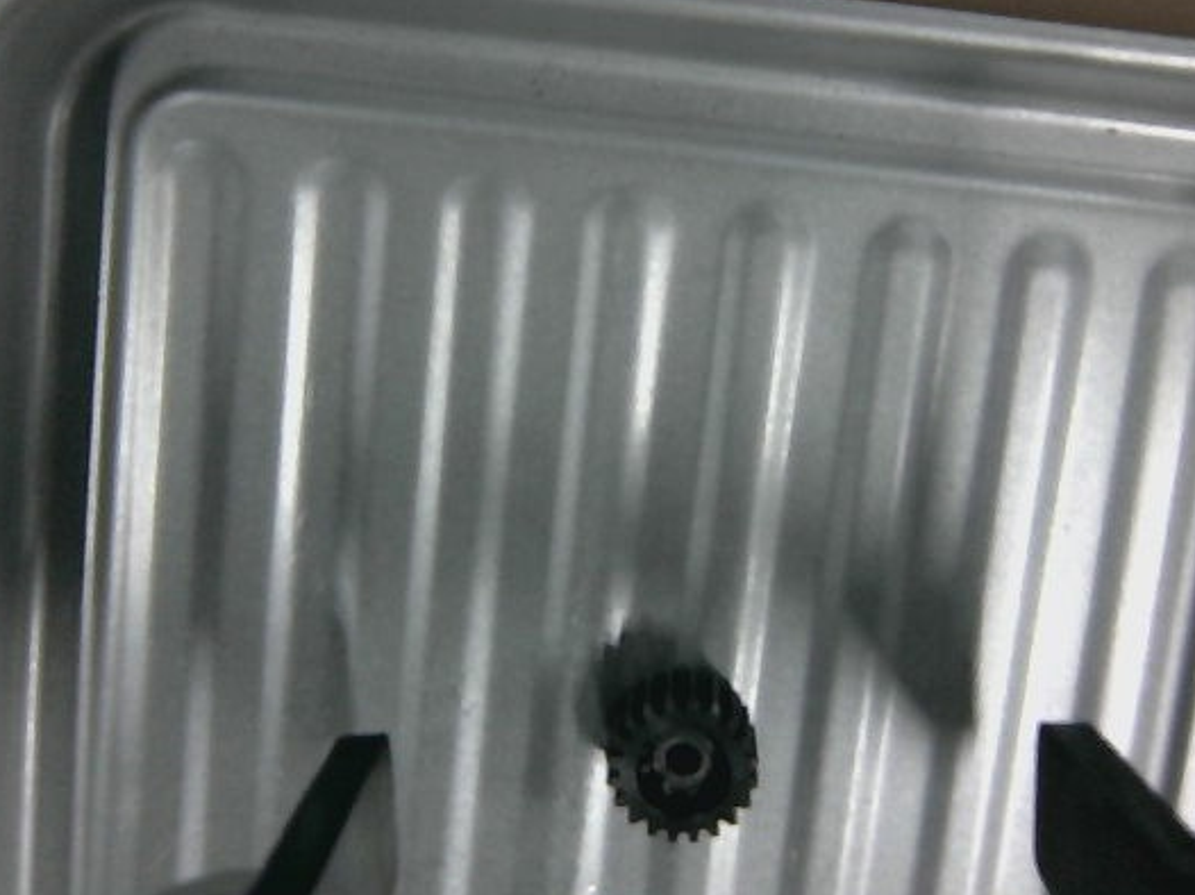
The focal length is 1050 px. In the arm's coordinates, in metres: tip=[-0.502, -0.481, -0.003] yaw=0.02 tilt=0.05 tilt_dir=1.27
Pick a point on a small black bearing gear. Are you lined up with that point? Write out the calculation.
Small black bearing gear: pixel (678, 730)
Going straight down, the gripper lands at: (709, 760)
Gap right in the image ≈ -0.006 m
Gap up in the image ≈ 0.010 m
Image right, in the arm's axes = (cos(yaw), sin(yaw)) = (cos(0.02), sin(0.02)) = (1.000, 0.020)
Image up, in the arm's axes = (-sin(yaw), cos(yaw)) = (-0.020, 1.000)
Move = gap right * image right + gap up * image up = -0.006 * (1.000, 0.020) + 0.010 * (-0.020, 1.000) = (-0.006, 0.010) m
New position = tip + move = (-0.502, -0.481) + (-0.006, 0.010) = (-0.508, -0.471) m
Length of the move = sqrt((-0.006)^2 + 0.010^2) = 0.012 m
Lined up (within 0.02 m)? 0.012 < 0.02, so yes
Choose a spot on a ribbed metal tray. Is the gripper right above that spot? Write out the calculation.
Ribbed metal tray: pixel (430, 321)
Going straight down, the gripper lands at: (709, 760)
Gap right in the image ≈ -0.040 m
Gap up in the image ≈ 0.068 m
Image right, in the arm's axes = (cos(yaw), sin(yaw)) = (cos(0.02), sin(0.02)) = (1.000, 0.020)
Image up, in the arm's axes = (-sin(yaw), cos(yaw)) = (-0.020, 1.000)
Move = gap right * image right + gap up * image up = -0.040 * (1.000, 0.020) + 0.068 * (-0.020, 1.000) = (-0.041, 0.067) m
New position = tip + move = (-0.502, -0.481) + (-0.041, 0.067) = (-0.543, -0.414) m
Length of the move = sqrt((-0.041)^2 + 0.067^2) = 0.079 m
Lined up (within 0.02 m)? 0.079 >= 0.02, so no
